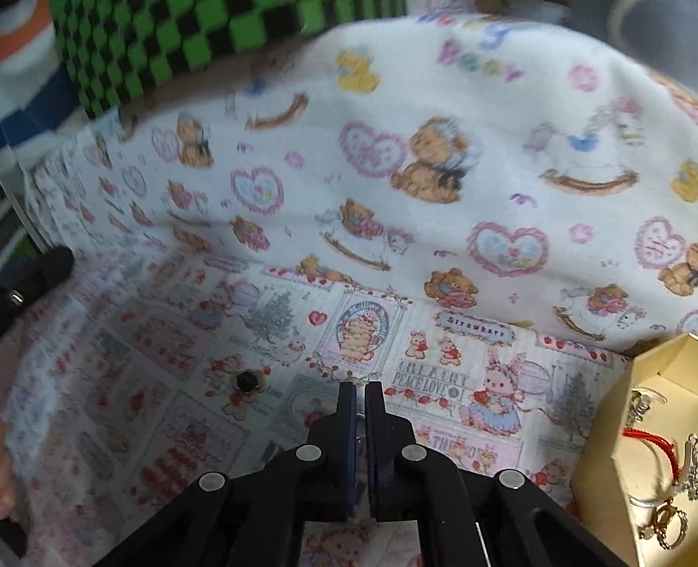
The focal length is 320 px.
Operator: How far from the camera would you say the spot at column 623, row 371 is (centimetres)? Just the number.
Robot: 12.1
Operator: What's the camera's distance to the spot at column 509, row 225 (centimetres)? Just the number.
Robot: 11.7
Operator: From where this photo was taken, how far away is the spot at column 574, row 414 (centimetres)? Just the number.
Robot: 11.5
Operator: depth check: the spot at column 529, row 276 vs the spot at column 292, row 88, which is farther
Robot: spot at column 529, row 276
